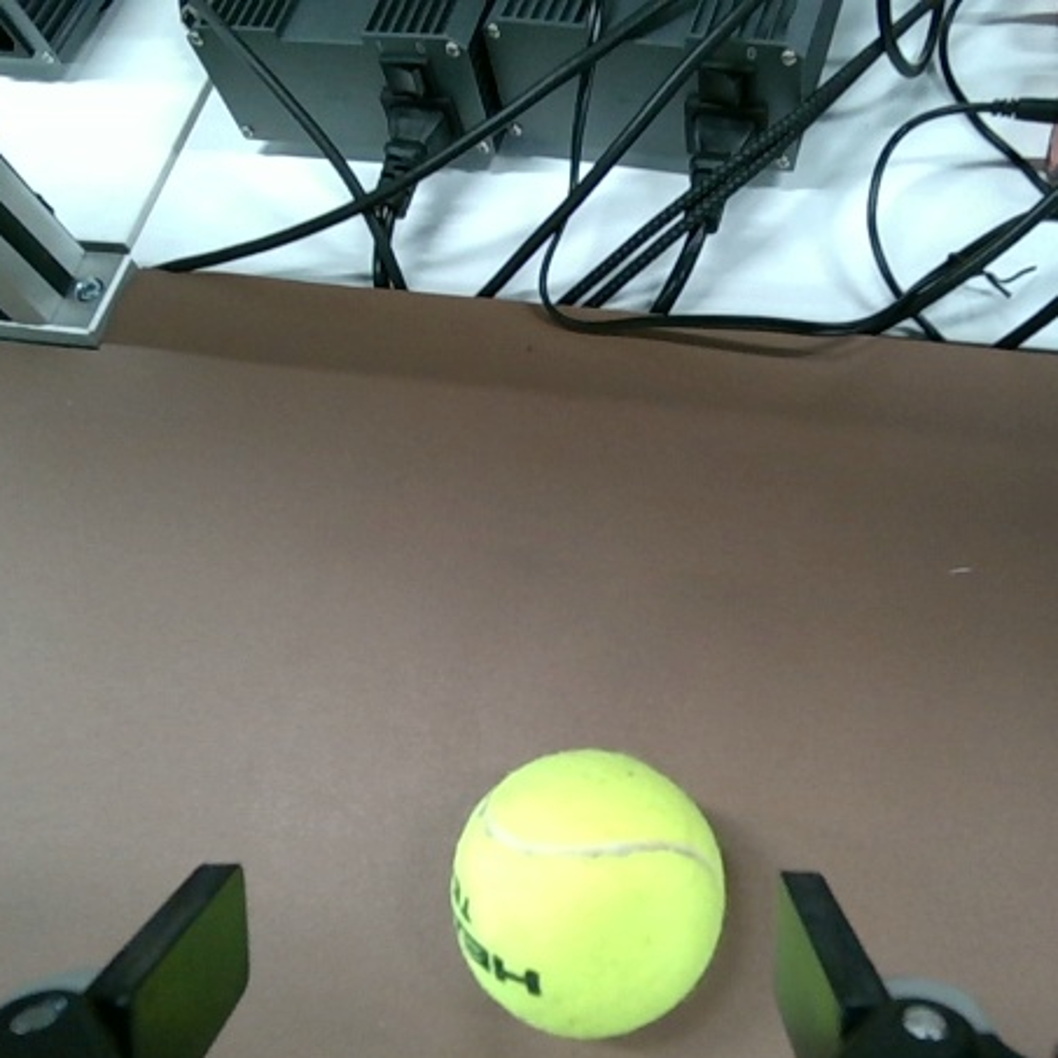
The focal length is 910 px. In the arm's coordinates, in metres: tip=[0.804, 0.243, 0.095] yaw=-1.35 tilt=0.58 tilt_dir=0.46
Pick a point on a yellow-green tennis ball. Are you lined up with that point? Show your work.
Yellow-green tennis ball: pixel (585, 862)
Going straight down, the gripper lands at: (552, 908)
Error right in the image ≈ 0.008 m
Error up in the image ≈ 0.009 m
Image right, in the arm's axes = (cos(yaw), sin(yaw)) = (cos(-1.35), sin(-1.35)) = (0.219, -0.976)
Image up, in the arm's axes = (-sin(yaw), cos(yaw)) = (0.976, 0.219)
Move = error right × image right + error up × image up = 0.008 × (0.219, -0.976) + 0.009 × (0.976, 0.219) = (0.011, -0.006) m
Goal = tip + move = (0.804, 0.243) + (0.011, -0.006) = (0.815, 0.237) m
Distance to move = √(0.011² + (-0.006)²) = 0.013 m
Lined up (within 0.02 m)? 0.013 < 0.02, so yes
